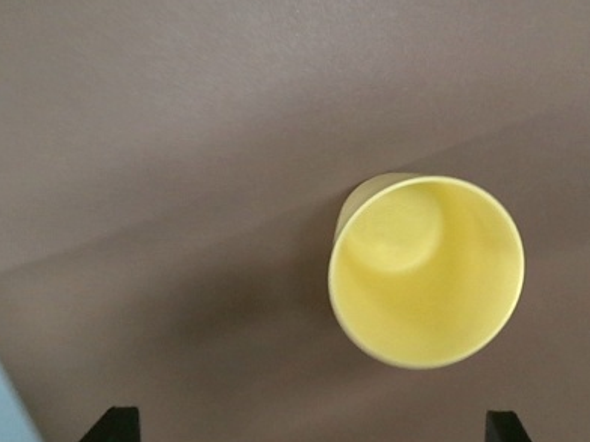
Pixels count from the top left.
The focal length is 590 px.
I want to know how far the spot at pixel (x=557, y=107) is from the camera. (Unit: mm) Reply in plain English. The camera sees the spot at pixel (x=557, y=107) at a depth of 284 millimetres.
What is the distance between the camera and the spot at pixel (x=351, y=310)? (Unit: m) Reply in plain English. The camera is separated from the spot at pixel (x=351, y=310) by 0.249 metres.
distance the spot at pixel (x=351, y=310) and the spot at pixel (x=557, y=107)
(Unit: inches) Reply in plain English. The direct distance between the spot at pixel (x=351, y=310) and the spot at pixel (x=557, y=107) works out to 5.9 inches.
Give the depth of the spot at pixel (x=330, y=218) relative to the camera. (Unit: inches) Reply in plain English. From the lens, the spot at pixel (x=330, y=218) is about 11.8 inches away.
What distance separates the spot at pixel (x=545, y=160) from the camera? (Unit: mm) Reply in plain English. The camera is separated from the spot at pixel (x=545, y=160) by 291 millimetres.
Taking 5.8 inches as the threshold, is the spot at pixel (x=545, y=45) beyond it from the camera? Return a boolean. true
